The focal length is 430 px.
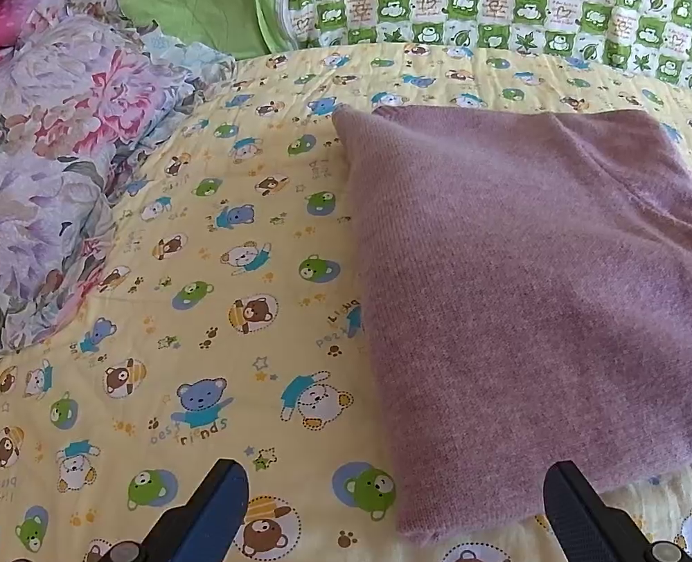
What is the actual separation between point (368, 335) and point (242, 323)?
0.328ft

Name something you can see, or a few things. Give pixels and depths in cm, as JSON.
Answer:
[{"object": "yellow bear-print bedspread", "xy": [126, 368], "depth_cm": 23.3}, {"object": "purple knit garment", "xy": [550, 298], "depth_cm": 15.3}]

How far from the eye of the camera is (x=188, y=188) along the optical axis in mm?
367

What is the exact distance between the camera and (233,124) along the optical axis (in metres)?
0.40

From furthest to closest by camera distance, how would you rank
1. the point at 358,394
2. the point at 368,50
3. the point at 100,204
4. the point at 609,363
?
the point at 368,50
the point at 100,204
the point at 358,394
the point at 609,363

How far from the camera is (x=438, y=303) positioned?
6.39 inches

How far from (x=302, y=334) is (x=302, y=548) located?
0.12 m

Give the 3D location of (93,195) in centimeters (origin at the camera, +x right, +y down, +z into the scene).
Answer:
(-24.5, -9.1, 35.9)

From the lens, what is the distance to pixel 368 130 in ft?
0.85

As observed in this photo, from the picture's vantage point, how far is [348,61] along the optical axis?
17.84 inches

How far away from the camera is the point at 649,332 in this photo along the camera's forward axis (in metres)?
0.14

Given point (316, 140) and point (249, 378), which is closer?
point (249, 378)

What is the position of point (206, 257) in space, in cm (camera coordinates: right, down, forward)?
(-10.0, -1.9, 29.6)

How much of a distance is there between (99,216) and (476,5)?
0.47 meters

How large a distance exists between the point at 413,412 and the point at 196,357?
14.1cm

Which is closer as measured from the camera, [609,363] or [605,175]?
[609,363]

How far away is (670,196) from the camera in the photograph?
0.660 ft

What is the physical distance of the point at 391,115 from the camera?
1.048 ft
